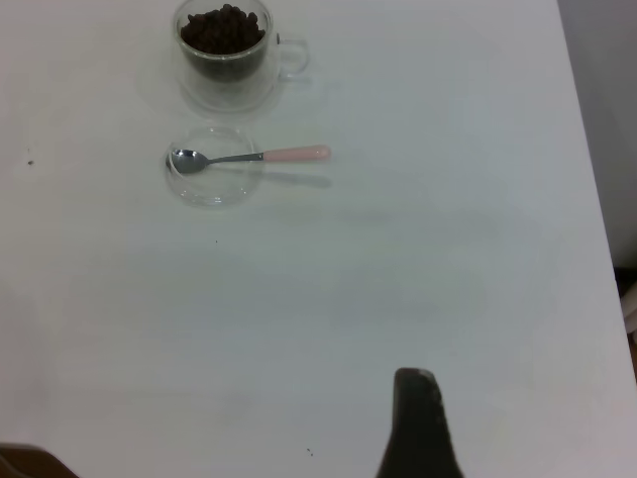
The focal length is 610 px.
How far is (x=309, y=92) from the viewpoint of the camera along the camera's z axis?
593 mm

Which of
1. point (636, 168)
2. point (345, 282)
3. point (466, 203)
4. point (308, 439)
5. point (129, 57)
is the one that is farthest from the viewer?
point (636, 168)

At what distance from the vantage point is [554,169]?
0.563 m

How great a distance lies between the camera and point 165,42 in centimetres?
61.4

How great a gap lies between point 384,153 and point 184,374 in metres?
0.263

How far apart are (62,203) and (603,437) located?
0.461m

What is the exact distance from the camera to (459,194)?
545mm

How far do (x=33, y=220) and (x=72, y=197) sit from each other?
0.117 feet

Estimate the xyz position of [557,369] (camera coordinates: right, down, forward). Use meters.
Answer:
(0.182, 0.099, 0.472)

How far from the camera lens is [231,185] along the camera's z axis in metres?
0.538

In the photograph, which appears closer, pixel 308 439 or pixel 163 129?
pixel 308 439

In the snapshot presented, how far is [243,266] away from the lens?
50.1 centimetres

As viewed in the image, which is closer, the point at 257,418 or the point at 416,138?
the point at 257,418

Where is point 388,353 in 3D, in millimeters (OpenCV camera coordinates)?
(53, 88, 471)

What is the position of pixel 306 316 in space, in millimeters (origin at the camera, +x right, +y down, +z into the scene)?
(-10, 61, 482)

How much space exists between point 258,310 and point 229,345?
0.116 feet

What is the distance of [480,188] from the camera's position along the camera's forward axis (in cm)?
54.9

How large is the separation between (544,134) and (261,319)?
1.046 ft

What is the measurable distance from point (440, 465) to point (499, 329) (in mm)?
417

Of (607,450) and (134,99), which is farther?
(134,99)

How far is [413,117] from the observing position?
584 millimetres

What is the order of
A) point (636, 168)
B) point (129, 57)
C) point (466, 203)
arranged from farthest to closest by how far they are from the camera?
point (636, 168) → point (129, 57) → point (466, 203)

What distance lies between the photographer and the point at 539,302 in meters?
0.498
